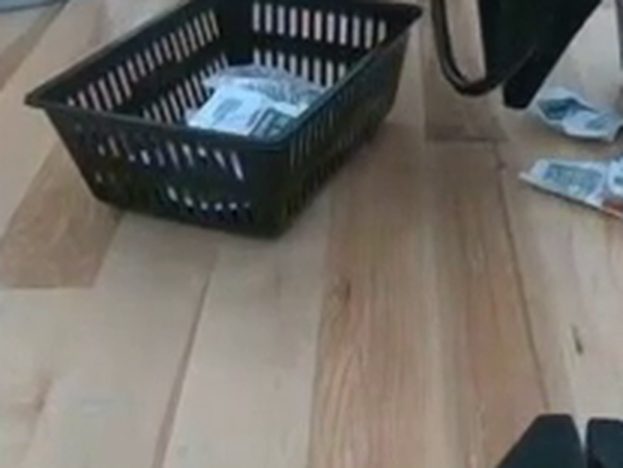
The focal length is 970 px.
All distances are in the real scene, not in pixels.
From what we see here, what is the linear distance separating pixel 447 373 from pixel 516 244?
0.09m

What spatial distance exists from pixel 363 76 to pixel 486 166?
0.07 metres

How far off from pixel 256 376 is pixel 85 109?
138 mm

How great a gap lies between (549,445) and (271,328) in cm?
27.3

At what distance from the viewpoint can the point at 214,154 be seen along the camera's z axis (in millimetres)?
391

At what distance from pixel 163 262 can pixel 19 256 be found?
0.192ft

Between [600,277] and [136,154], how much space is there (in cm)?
19.4

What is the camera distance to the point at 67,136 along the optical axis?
1.385 ft

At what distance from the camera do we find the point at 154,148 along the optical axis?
40.3 cm

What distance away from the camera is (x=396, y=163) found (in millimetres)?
463

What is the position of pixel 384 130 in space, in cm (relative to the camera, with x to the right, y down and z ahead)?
(3.9, -5.2, 49.4)

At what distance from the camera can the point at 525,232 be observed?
0.40m

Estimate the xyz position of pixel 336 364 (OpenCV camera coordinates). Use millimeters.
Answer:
(10, 46, 341)

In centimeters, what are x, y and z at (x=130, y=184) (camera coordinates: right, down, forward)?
(-7.3, -2.0, 42.7)

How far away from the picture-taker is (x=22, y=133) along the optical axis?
1.681 ft

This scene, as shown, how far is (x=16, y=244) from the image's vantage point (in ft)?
1.40

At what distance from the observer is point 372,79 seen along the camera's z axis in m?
0.45

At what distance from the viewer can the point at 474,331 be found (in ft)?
1.15
